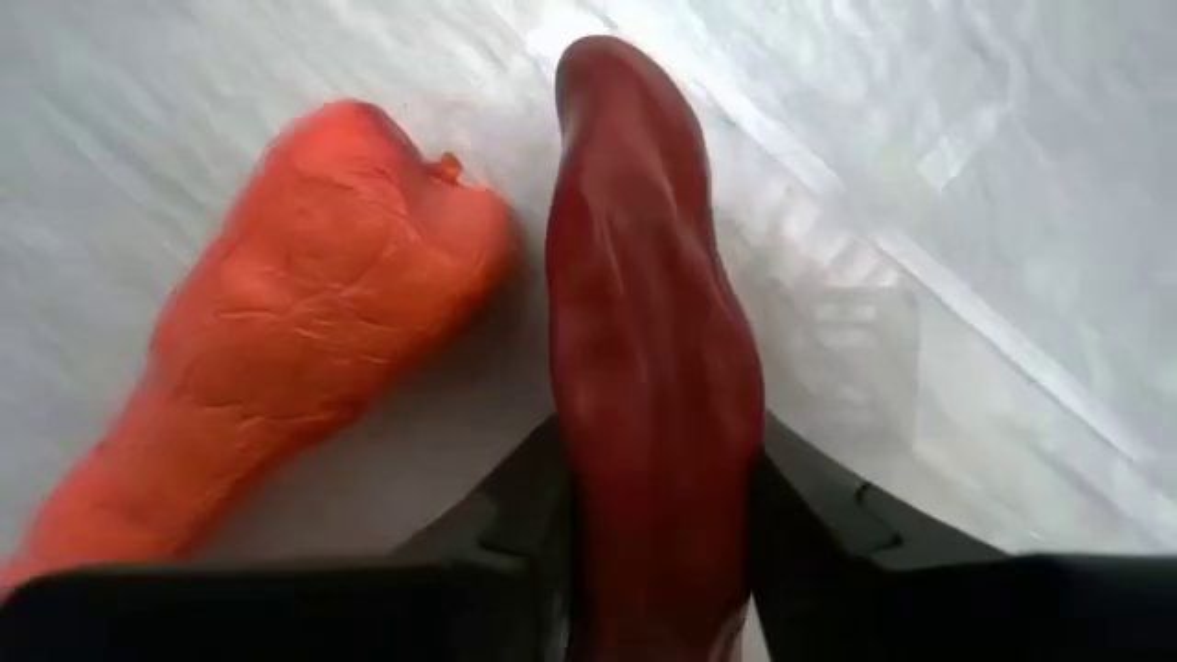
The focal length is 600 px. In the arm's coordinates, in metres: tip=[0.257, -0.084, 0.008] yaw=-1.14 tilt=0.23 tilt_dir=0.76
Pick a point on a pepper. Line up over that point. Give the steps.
Pepper: at (655, 361)
Where the gripper would land: (648, 434)
Error right in the image ≈ 0.001 m
Error up in the image ≈ 0.018 m
Image right, in the arm's axes = (cos(yaw), sin(yaw)) = (cos(-1.14), sin(-1.14)) = (0.418, -0.909)
Image up, in the arm's axes = (-sin(yaw), cos(yaw)) = (0.909, 0.418)
Move = error right × image right + error up × image up = 0.001 × (0.418, -0.909) + 0.018 × (0.909, 0.418) = (0.017, 0.007) m
Target = tip + move = (0.257, -0.084) + (0.017, 0.007) = (0.274, -0.077) m
Length of the move = √(0.017² + 0.007²) = 0.018 m
Lined up to begin with (within 0.02 m)? 0.018 < 0.02, so yes
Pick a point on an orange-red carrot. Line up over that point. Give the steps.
Orange-red carrot: at (354, 263)
Where the gripper would land: (648, 434)
Error right in the image ≈ -0.046 m
Error up in the image ≈ 0.031 m
Image right, in the arm's axes = (cos(yaw), sin(yaw)) = (cos(-1.14), sin(-1.14)) = (0.418, -0.909)
Image up, in the arm's axes = (-sin(yaw), cos(yaw)) = (0.909, 0.418)
Move = error right × image right + error up × image up = -0.046 × (0.418, -0.909) + 0.031 × (0.909, 0.418) = (0.009, 0.055) m
Target = tip + move = (0.257, -0.084) + (0.009, 0.055) = (0.266, -0.029) m
Length of the move = √(0.009² + 0.055²) = 0.056 m
Lined up to begin with (within 0.02 m)? 0.056 ≥ 0.02, so no
